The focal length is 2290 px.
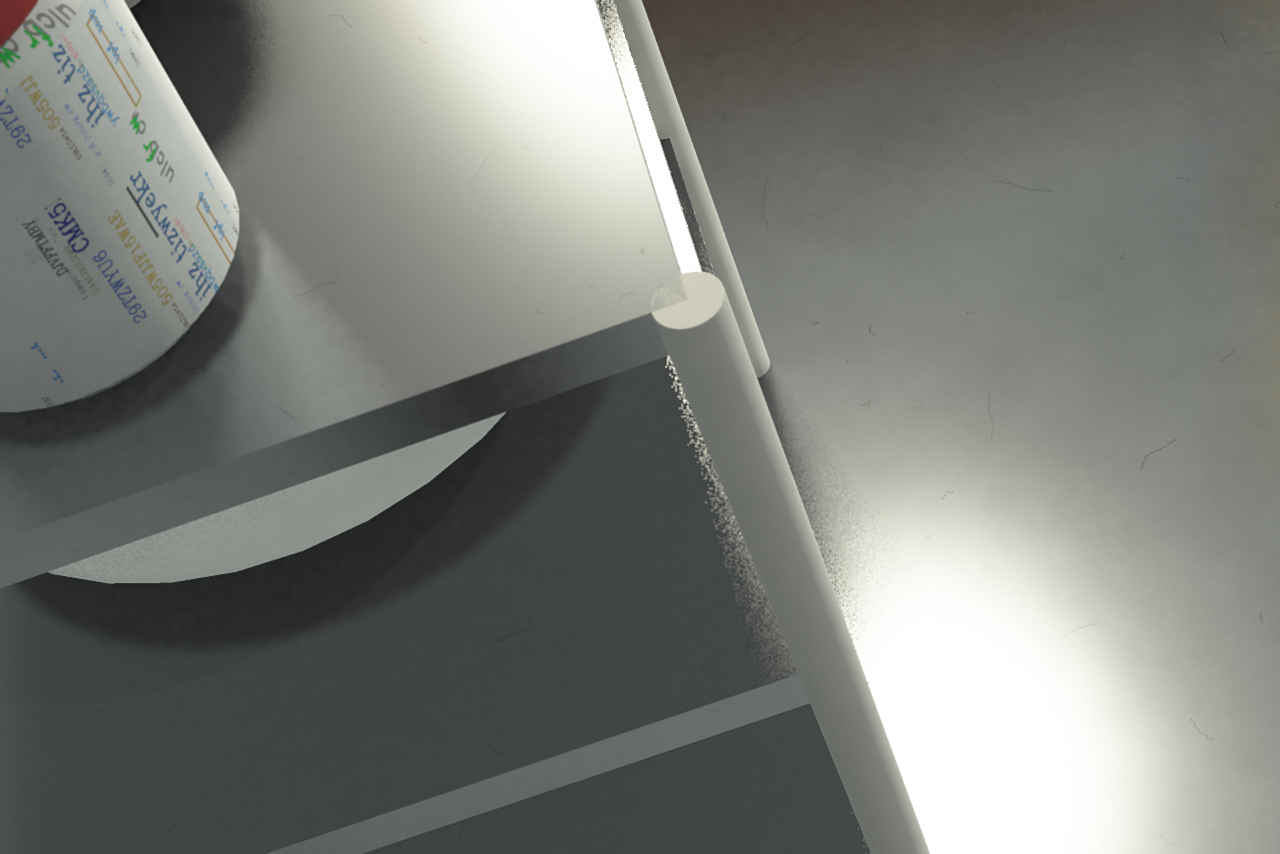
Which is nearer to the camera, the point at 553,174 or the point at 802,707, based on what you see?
the point at 553,174

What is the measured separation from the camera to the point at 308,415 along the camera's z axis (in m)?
0.468

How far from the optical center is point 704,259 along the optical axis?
851 mm

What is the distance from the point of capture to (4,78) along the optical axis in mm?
430

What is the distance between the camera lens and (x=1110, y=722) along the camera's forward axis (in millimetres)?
855

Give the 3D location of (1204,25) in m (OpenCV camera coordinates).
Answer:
(0.263, -0.187, 1.069)

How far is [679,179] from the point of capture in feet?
2.891

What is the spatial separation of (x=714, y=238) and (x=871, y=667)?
0.187 m

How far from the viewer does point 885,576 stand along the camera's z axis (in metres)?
0.924

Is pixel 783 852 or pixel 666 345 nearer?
pixel 666 345

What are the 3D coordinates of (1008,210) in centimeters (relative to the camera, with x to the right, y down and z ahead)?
(16.6, -9.7, 103.0)

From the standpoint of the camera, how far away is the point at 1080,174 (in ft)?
3.385

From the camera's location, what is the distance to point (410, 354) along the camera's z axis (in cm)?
47.1

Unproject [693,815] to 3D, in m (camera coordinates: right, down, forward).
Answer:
(0.016, 0.119, 0.703)

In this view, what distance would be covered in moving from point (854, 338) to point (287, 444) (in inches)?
22.35

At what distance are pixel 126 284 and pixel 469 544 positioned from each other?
0.169 metres

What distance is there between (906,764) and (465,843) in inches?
8.45

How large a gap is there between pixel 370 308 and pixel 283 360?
0.070ft

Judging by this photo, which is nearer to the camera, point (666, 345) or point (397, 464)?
point (666, 345)

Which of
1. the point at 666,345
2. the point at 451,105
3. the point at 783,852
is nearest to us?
the point at 666,345

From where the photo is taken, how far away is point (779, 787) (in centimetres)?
70.1

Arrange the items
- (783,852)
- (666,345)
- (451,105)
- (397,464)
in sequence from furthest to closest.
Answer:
(783,852)
(397,464)
(451,105)
(666,345)

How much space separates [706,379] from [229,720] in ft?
0.656
